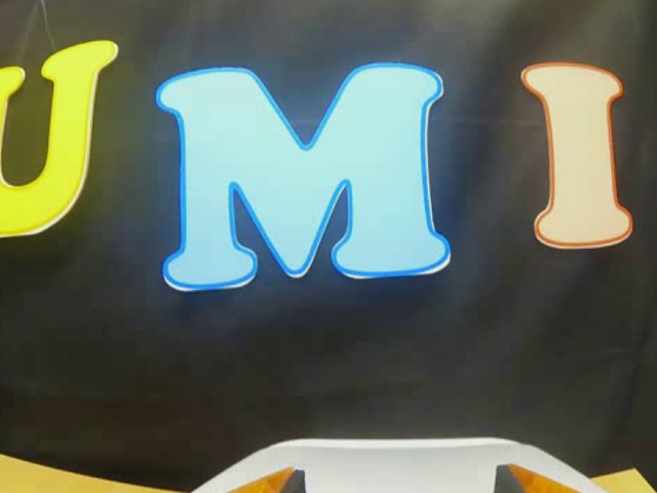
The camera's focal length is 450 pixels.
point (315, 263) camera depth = 0.51 m
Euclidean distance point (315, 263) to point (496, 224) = 0.22 m
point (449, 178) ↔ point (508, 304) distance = 0.19 m
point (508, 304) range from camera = 0.52 m
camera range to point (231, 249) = 0.50 m
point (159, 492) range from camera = 0.51 m
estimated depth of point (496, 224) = 0.51 m
